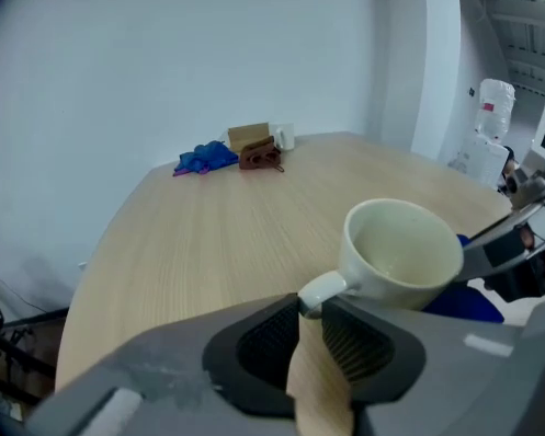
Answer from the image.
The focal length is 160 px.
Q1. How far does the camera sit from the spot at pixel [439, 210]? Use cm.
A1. 21.6

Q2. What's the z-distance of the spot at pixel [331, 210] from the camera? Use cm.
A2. 25.7

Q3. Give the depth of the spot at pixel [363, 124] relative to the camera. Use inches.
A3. 27.9

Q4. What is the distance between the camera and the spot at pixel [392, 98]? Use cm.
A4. 59.5

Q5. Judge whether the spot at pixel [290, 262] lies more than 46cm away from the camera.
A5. No.

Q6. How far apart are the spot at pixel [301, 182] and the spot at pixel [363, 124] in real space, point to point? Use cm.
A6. 69.3

